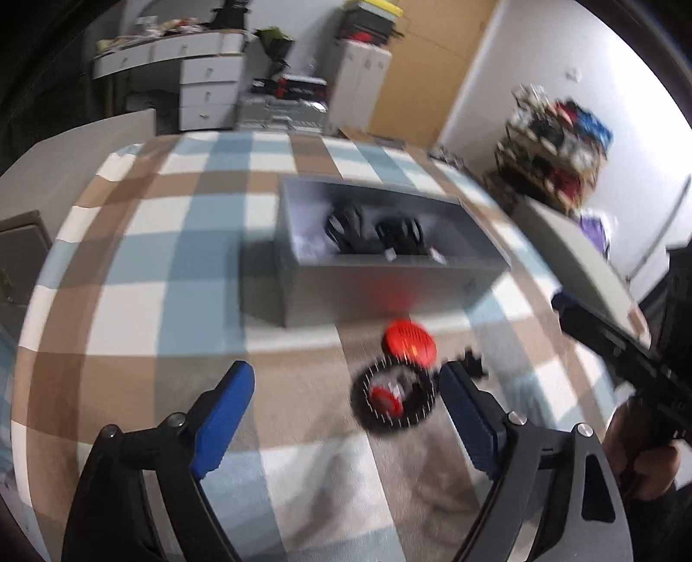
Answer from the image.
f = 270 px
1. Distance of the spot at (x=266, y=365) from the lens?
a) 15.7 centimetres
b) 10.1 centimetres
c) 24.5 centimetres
a) 15.7 centimetres
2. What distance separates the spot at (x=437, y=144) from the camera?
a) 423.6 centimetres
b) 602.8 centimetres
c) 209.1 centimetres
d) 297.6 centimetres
c) 209.1 centimetres
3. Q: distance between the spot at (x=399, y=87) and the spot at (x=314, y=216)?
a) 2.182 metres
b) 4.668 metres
a) 2.182 metres
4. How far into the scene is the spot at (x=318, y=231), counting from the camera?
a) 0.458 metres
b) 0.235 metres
b) 0.235 metres
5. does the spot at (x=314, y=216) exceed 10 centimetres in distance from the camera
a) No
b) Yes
b) Yes
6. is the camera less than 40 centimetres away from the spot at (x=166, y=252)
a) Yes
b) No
a) Yes
